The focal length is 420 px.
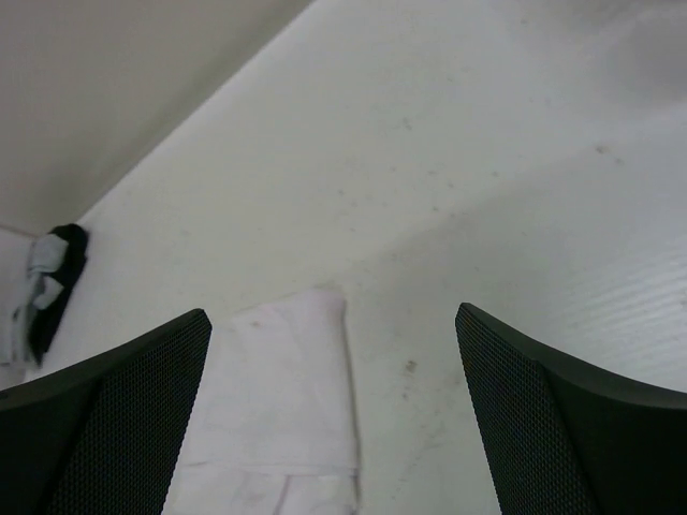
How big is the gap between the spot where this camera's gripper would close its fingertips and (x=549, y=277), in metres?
0.146

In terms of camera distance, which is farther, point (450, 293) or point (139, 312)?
point (139, 312)

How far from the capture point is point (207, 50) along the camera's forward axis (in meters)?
0.546

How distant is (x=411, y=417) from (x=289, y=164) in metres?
0.261

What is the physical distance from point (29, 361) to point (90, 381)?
0.735m

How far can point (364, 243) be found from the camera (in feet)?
1.061

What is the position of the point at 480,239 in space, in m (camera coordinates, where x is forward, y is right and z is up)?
(0.266, 0.085, 0.014)

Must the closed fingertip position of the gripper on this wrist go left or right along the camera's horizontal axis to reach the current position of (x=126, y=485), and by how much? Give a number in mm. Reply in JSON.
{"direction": "left", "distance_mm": 45}

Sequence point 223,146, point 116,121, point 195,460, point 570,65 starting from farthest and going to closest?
point 116,121 → point 223,146 → point 195,460 → point 570,65

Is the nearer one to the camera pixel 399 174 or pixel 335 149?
pixel 399 174

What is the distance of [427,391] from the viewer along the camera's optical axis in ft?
0.847

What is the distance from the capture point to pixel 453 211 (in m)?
0.284

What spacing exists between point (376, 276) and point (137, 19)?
17.51 inches

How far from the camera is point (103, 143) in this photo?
66.7cm

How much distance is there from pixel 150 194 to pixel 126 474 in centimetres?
56.3

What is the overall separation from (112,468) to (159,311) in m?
0.426

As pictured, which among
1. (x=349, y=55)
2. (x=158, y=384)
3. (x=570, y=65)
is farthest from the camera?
(x=349, y=55)

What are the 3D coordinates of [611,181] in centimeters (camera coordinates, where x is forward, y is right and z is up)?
(22.8, 14.5, 4.3)

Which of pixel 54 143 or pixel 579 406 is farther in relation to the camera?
pixel 54 143

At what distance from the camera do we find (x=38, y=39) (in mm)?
503

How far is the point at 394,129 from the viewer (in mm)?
339

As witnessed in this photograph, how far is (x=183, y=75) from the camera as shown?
0.574 metres

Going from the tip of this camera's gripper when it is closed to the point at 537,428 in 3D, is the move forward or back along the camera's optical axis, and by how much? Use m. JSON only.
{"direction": "back", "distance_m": 0.060}

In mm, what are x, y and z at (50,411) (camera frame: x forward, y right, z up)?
(72, -51, -26)

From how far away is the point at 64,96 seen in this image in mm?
578

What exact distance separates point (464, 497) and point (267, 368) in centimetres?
18.1

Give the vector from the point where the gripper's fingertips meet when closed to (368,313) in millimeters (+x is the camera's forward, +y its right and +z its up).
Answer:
(153, 22, -18)
